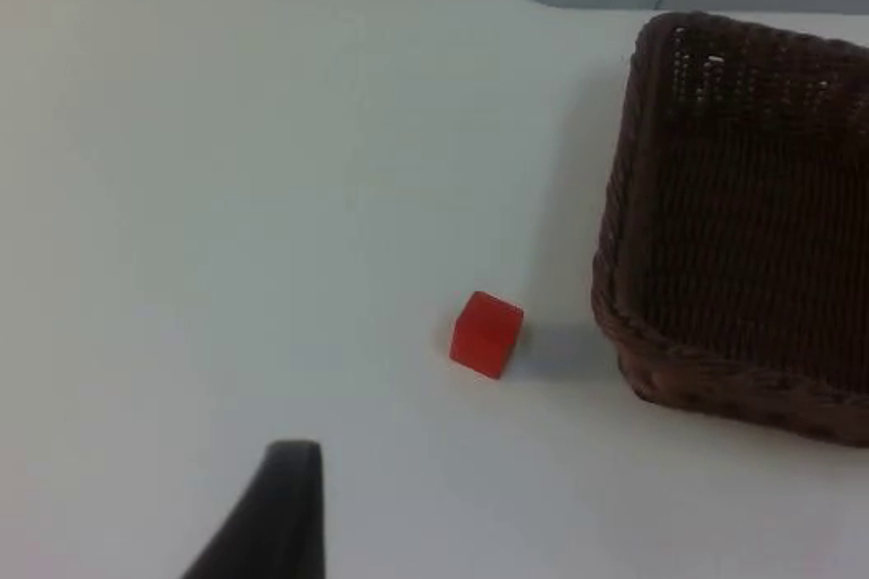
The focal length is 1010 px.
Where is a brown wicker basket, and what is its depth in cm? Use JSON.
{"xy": [731, 287], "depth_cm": 57.4}
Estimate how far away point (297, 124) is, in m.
0.67
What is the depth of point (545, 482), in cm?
48.6
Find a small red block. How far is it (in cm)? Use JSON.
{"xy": [491, 323], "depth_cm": 51.3}
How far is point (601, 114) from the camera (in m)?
0.69
